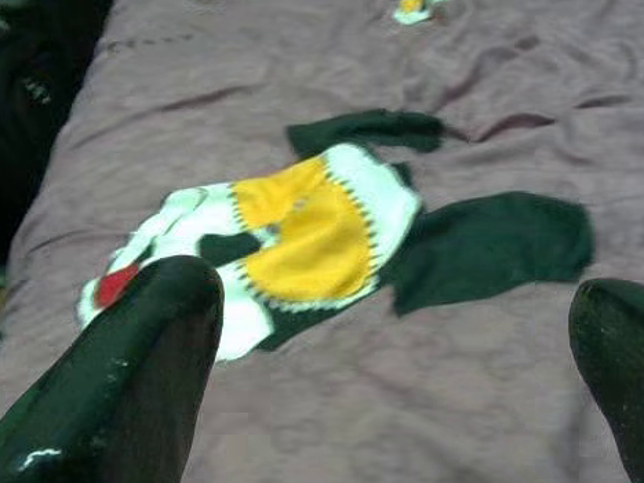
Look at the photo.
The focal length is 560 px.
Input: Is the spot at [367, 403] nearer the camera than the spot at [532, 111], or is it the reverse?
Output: the spot at [367, 403]
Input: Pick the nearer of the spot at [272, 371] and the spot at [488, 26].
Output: the spot at [272, 371]
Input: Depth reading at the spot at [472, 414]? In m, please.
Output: about 0.170 metres
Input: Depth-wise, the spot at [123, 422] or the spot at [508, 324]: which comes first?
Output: the spot at [123, 422]
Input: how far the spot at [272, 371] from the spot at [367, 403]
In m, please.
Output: about 0.050 metres
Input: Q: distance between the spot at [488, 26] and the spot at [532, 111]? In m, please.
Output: about 0.151 metres
